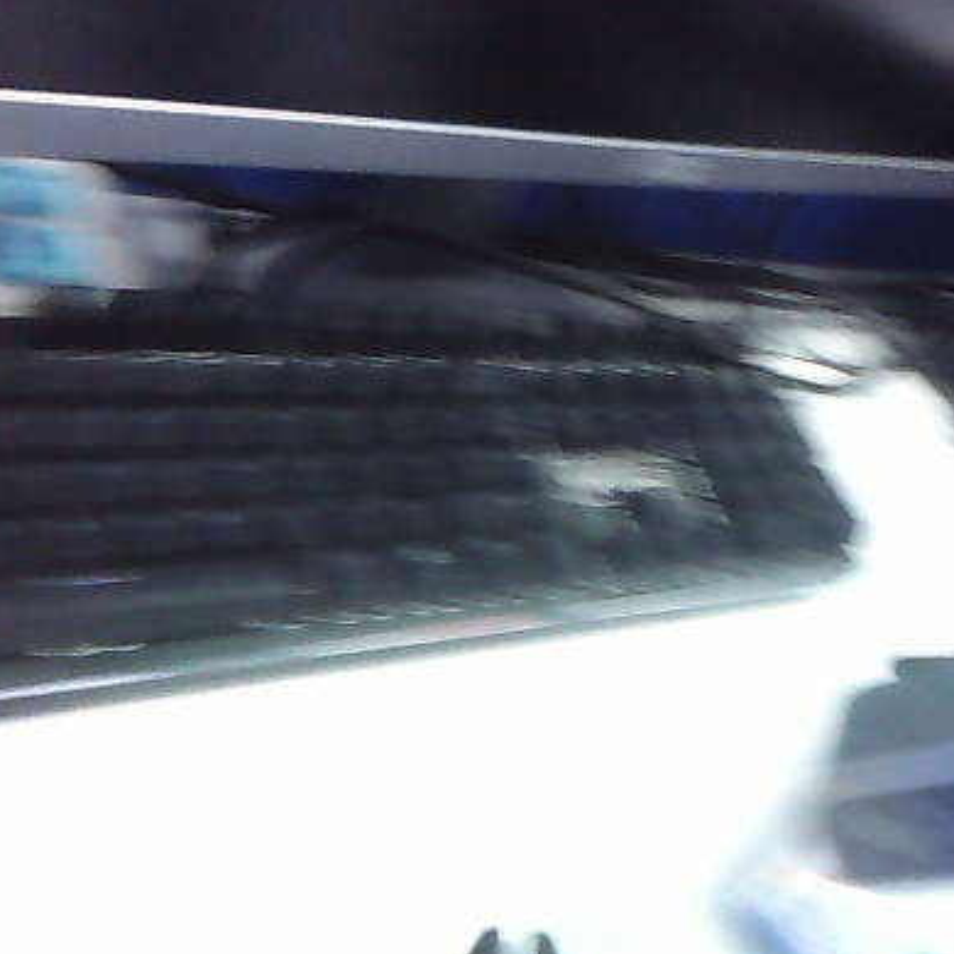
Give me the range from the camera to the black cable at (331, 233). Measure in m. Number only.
0.446

